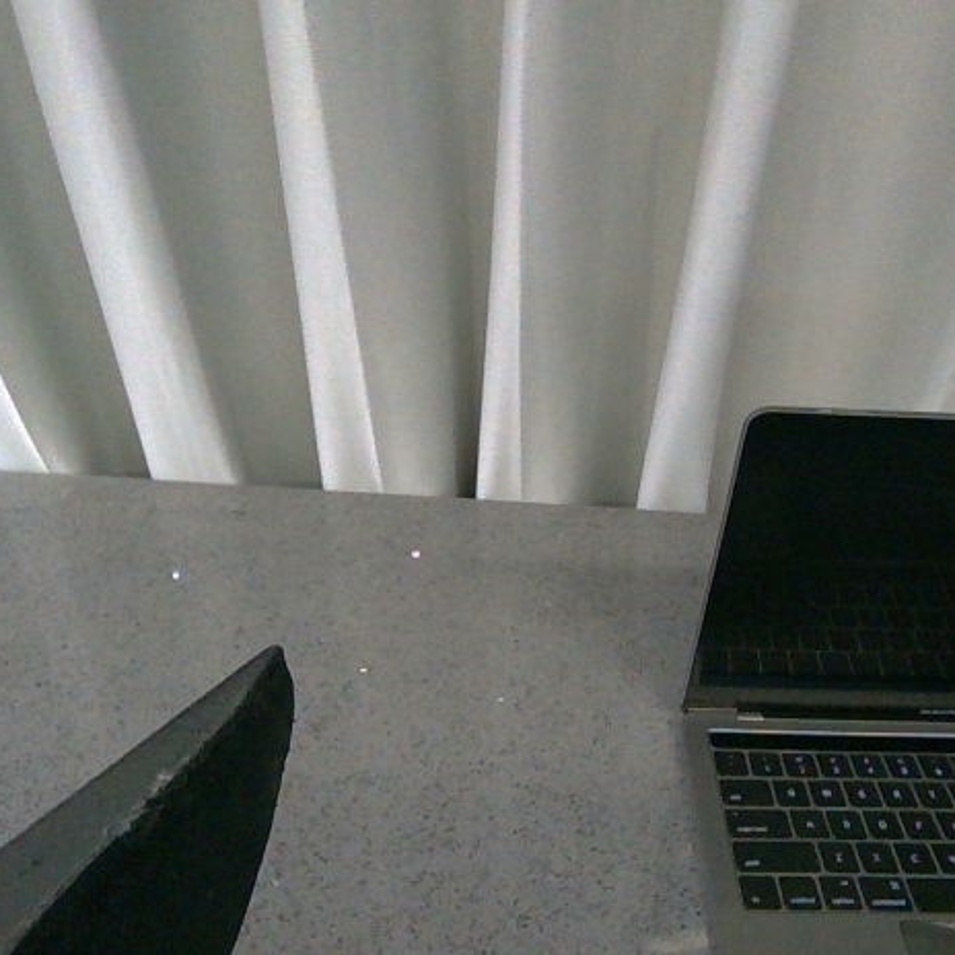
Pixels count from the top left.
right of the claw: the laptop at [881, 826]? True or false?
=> true
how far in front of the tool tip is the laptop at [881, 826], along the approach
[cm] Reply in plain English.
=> Moving straight along its axis, the tool tip reaches the level of the laptop at [881, 826] after 20.1 cm.
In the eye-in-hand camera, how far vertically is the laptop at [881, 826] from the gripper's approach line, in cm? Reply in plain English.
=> On the wrist cam picture, the laptop at [881, 826] is away from where the fingers aim, vertically, by 27.9 cm down.
